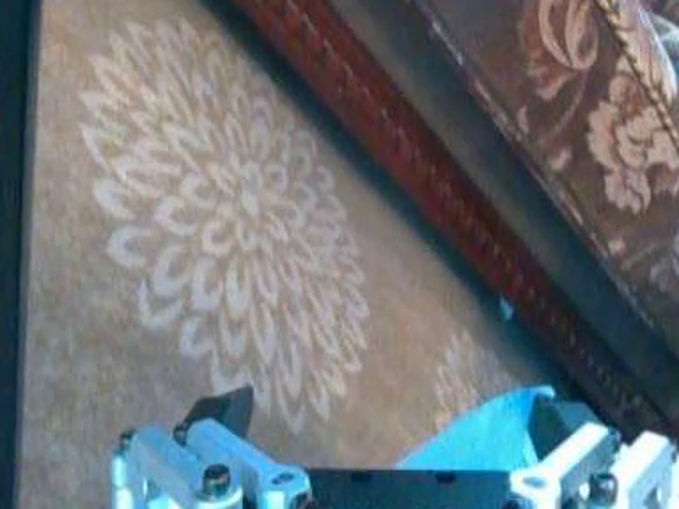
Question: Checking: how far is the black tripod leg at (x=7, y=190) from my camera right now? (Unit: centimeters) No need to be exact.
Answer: 20cm

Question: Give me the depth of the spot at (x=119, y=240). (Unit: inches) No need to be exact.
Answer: 22in

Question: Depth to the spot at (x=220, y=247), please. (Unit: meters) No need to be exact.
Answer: 0.67m

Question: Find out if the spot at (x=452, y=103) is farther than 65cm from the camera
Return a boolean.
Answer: True

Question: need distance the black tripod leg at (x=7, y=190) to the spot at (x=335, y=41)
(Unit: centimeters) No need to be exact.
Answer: 64cm

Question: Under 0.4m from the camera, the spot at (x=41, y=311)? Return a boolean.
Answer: False

